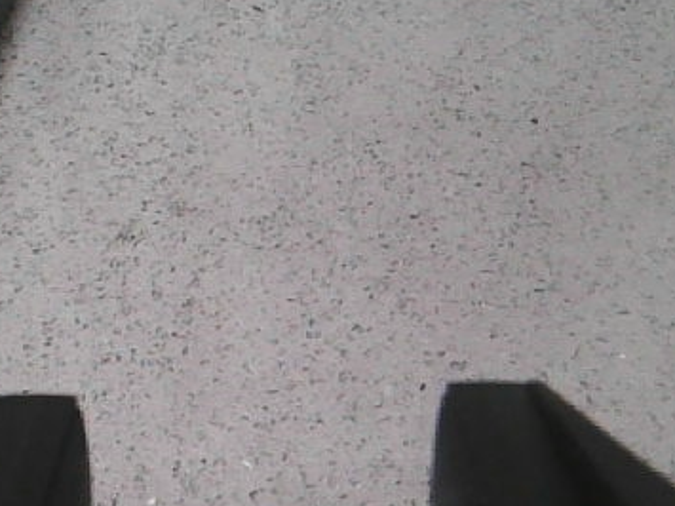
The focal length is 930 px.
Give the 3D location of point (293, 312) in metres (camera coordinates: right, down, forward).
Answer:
(-0.015, 0.020, 0.318)

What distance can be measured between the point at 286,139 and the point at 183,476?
14.0cm

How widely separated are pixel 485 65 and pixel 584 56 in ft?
0.146

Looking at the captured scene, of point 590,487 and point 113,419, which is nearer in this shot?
point 590,487

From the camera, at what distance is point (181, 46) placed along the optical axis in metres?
0.386

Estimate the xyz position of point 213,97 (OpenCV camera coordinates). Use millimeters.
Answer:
(-50, -62, 372)

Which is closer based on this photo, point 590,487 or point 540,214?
point 590,487

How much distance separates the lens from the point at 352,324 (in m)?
0.318

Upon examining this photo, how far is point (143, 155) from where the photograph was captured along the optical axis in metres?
0.349

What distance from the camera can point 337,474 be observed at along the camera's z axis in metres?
0.287

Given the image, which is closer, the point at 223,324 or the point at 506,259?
the point at 223,324

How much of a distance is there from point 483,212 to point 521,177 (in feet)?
0.080

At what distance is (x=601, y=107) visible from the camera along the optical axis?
1.290 feet

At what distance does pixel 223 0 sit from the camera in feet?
1.332

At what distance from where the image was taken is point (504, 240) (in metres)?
0.347

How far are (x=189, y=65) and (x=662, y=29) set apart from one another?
209 millimetres

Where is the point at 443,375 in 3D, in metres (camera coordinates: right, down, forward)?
(0.034, 0.039, 0.312)

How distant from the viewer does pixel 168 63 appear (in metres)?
0.379

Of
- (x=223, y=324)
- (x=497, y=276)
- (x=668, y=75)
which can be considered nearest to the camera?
(x=223, y=324)

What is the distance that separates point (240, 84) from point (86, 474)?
288 millimetres

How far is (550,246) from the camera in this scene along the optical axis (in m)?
0.348

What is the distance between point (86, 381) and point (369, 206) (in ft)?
0.399

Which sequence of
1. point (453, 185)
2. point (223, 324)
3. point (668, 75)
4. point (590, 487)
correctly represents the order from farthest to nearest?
1. point (668, 75)
2. point (453, 185)
3. point (223, 324)
4. point (590, 487)
